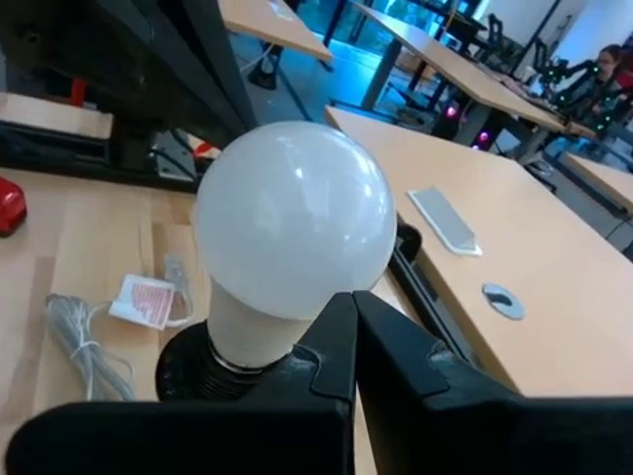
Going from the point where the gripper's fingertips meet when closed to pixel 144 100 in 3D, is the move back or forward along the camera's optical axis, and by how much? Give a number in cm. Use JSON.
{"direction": "forward", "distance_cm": 2.9}

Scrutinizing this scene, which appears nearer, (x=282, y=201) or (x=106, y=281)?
(x=282, y=201)

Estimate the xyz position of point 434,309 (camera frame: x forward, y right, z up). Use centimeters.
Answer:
(58.2, 16.0, -9.7)

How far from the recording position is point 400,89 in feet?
12.55

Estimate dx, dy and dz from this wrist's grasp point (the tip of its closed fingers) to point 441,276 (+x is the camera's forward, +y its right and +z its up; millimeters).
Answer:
(565, 184, -44)

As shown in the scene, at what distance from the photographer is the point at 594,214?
3268 millimetres

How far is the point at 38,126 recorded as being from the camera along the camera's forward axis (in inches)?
22.24

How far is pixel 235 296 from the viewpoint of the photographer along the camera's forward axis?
12.2 cm

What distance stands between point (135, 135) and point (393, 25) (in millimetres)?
3229

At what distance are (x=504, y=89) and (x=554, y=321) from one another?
8.972 ft

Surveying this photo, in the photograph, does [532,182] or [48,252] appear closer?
[48,252]

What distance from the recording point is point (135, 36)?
0.395 ft

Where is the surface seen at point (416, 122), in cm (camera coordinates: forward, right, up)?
(360.1, 84.0, 97.4)

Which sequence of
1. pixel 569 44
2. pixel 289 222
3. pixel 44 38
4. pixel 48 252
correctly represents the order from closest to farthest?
1. pixel 289 222
2. pixel 44 38
3. pixel 48 252
4. pixel 569 44

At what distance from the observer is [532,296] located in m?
0.74

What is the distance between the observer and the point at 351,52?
175.11 inches

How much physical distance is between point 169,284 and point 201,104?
1.152 feet

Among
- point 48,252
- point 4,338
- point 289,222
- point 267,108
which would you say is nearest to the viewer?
point 289,222

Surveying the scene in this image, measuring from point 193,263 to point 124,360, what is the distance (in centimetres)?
14.8

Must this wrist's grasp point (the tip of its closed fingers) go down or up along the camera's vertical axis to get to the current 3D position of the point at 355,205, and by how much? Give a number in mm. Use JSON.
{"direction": "up", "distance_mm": 26}

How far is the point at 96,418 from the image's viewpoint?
34 mm

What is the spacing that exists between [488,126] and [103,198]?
9.741ft

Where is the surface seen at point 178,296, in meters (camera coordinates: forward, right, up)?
(0.450, -0.143, -0.061)

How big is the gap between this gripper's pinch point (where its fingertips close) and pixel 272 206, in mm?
35

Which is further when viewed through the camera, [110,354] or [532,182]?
[532,182]

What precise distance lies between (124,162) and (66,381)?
0.30m

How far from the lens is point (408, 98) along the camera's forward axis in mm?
3702
